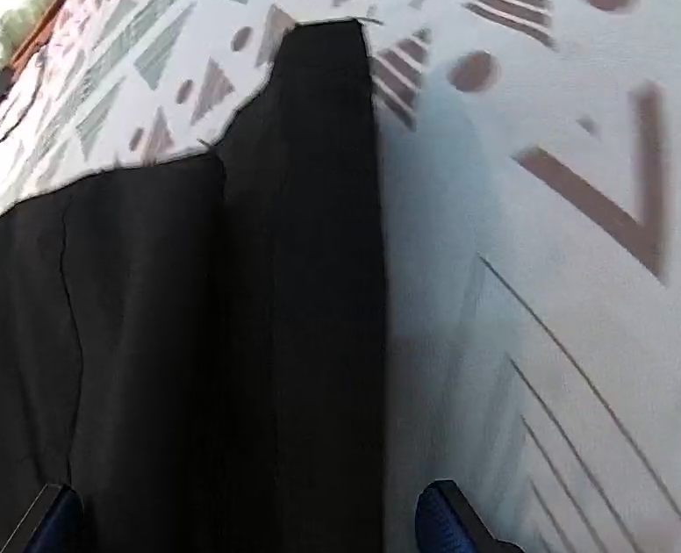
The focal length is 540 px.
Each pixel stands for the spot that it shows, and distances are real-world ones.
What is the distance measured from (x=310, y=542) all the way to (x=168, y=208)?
0.086m

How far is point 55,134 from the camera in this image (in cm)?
40.3

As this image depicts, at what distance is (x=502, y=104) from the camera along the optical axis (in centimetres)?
12.5

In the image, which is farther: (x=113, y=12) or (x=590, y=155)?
(x=113, y=12)

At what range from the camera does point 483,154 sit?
0.125 m

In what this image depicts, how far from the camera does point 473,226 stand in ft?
0.394

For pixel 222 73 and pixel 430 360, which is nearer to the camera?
pixel 430 360

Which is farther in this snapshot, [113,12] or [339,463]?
[113,12]

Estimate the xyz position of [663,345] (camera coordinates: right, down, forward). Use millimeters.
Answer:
(58, 10, 85)

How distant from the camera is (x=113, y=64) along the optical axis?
357mm

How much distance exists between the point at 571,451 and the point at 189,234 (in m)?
0.097

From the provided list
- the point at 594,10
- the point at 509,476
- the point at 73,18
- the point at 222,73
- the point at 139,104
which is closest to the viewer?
the point at 509,476

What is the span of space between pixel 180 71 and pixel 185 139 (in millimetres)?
60

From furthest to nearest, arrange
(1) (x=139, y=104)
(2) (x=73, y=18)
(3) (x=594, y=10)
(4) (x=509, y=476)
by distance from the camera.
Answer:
(2) (x=73, y=18), (1) (x=139, y=104), (3) (x=594, y=10), (4) (x=509, y=476)

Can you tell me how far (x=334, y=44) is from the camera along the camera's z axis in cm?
14.0

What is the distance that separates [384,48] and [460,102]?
0.041m

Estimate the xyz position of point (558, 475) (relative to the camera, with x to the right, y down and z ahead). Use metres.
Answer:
(0.041, 0.034, 0.089)

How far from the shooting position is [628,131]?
102 millimetres

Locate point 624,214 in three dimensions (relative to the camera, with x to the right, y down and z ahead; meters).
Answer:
(0.057, -0.014, 0.098)

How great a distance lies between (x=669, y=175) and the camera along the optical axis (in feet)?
0.306

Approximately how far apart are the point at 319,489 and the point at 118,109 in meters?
0.288

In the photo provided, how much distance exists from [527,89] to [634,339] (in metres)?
0.065

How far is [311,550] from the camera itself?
9.3 centimetres
